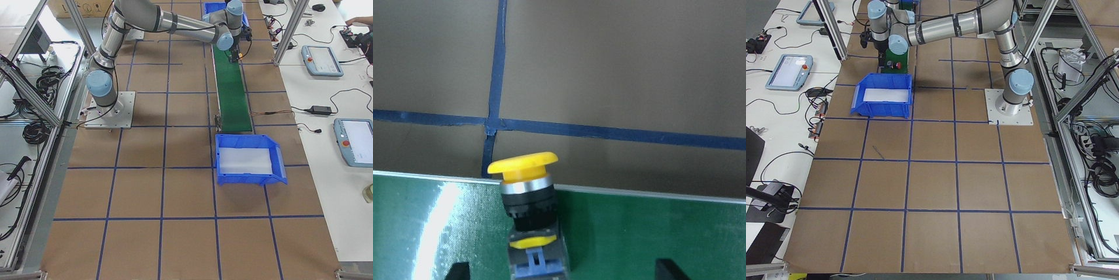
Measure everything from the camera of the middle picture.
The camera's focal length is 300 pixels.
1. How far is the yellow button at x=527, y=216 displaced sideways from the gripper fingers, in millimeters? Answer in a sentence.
The left/right gap between the gripper fingers and the yellow button at x=527, y=216 measures 18 millimeters to the left.
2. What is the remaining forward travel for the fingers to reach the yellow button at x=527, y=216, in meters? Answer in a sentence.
In the pointing direction, the distance still to close between the jaws and the yellow button at x=527, y=216 is 0.014 meters.
